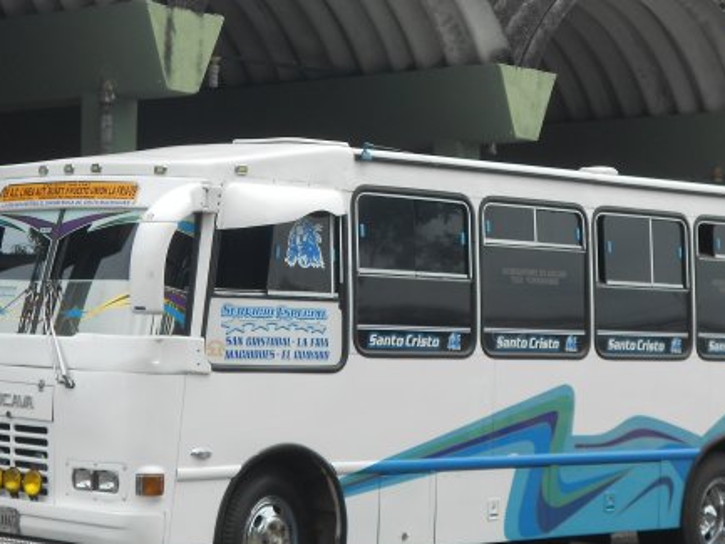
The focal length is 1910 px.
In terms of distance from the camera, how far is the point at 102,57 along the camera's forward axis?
15094mm

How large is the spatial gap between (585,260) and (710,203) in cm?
160

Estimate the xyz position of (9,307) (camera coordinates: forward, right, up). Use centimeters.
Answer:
(1121, -207, -21)

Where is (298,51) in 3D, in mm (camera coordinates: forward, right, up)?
(19121, -637, 2214)

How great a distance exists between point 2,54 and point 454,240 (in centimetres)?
565

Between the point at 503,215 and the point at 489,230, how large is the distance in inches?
7.5

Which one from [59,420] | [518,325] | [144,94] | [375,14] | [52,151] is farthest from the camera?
[52,151]

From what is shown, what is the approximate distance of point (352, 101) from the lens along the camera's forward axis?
1916 centimetres

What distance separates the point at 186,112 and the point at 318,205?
1070cm

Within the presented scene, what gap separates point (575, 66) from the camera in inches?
843

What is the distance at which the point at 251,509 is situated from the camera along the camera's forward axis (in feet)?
35.6

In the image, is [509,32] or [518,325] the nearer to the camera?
[518,325]

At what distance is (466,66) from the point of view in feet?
58.8

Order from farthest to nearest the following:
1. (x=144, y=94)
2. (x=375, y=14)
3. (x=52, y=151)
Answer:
(x=52, y=151) > (x=375, y=14) > (x=144, y=94)

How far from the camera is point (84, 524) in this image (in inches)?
409

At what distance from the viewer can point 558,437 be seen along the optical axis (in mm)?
12729

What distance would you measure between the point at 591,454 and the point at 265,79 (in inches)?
335

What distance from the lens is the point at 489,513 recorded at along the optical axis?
40.1ft

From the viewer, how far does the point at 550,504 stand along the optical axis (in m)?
12.6

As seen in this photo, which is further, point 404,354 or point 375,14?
point 375,14

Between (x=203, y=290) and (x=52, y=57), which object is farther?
(x=52, y=57)

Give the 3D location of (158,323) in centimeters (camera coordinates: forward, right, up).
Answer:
(1049, -112, -28)

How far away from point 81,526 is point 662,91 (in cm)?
1231
